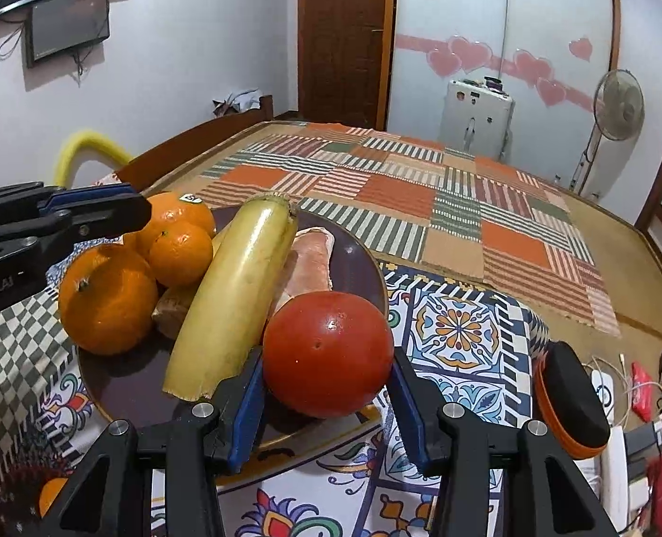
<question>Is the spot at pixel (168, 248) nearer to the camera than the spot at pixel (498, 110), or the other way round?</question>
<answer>The spot at pixel (168, 248).</answer>
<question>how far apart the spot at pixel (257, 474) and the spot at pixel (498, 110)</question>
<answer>About 65.4 inches.</answer>
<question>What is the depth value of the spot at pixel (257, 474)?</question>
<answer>About 4.3 inches.</answer>
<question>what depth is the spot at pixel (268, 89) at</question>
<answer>About 84.4 inches.</answer>
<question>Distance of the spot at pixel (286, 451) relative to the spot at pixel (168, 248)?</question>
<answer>About 4.4 inches.</answer>
